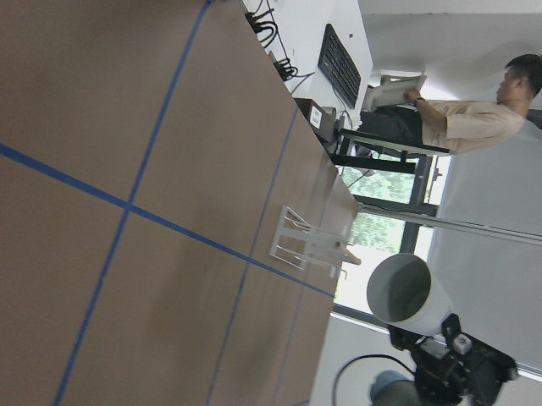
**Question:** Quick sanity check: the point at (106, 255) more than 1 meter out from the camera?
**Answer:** no

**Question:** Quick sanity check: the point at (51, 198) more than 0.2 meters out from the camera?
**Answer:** yes

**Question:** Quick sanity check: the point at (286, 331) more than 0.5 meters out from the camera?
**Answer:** yes

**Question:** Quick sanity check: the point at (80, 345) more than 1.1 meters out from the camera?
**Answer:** no

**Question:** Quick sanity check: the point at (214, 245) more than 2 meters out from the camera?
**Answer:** no

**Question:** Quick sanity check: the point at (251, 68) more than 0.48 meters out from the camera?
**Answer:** yes

